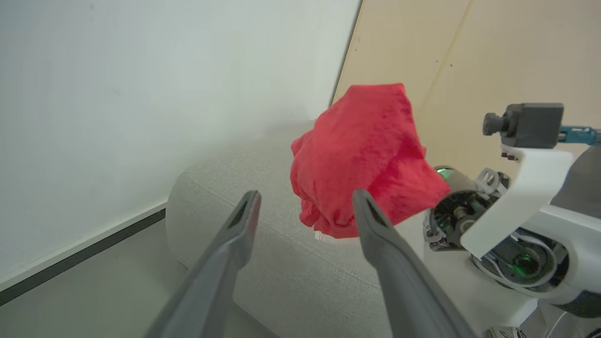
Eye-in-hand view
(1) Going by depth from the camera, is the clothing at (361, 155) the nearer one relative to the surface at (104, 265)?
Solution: yes
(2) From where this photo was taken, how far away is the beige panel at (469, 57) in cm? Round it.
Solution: 123 centimetres
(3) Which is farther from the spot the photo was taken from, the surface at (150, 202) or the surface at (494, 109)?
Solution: the surface at (494, 109)
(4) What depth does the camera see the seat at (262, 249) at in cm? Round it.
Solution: 43 centimetres
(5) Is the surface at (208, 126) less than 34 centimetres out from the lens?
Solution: no
